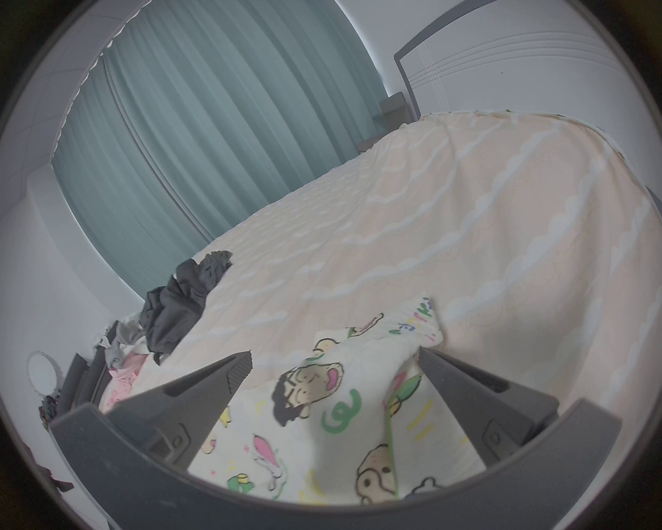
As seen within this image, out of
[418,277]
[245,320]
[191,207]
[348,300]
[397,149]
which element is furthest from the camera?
[191,207]

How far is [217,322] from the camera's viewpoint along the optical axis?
0.997 ft

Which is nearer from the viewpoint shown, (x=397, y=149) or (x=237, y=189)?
(x=397, y=149)

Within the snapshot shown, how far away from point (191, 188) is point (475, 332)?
1.68 meters

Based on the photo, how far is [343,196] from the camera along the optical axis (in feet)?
1.55

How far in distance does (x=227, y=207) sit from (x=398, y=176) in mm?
1364

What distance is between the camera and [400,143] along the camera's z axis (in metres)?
0.35

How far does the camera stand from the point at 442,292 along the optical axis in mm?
146

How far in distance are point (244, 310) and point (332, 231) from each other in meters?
0.22

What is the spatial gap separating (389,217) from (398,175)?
0.11 metres

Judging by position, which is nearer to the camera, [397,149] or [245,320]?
[245,320]

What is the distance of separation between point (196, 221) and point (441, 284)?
5.497 feet

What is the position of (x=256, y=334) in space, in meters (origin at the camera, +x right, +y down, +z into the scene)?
(-0.104, 0.096, 0.229)

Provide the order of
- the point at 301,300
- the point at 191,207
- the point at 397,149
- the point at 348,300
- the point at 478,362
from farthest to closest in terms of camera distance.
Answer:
the point at 191,207, the point at 397,149, the point at 301,300, the point at 348,300, the point at 478,362

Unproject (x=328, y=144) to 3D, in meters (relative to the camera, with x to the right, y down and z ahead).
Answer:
(-0.017, -0.832, 1.090)

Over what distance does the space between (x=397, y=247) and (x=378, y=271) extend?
0.142 feet

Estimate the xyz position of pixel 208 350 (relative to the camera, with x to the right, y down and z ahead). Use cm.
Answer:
(-21.2, 14.7, 25.3)

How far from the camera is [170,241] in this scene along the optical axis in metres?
1.31

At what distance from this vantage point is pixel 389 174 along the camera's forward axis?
1.067 ft

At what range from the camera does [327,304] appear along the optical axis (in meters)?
0.21

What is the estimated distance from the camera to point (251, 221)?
0.89 meters

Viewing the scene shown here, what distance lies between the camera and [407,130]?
35.6 cm

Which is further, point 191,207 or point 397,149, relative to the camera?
point 191,207
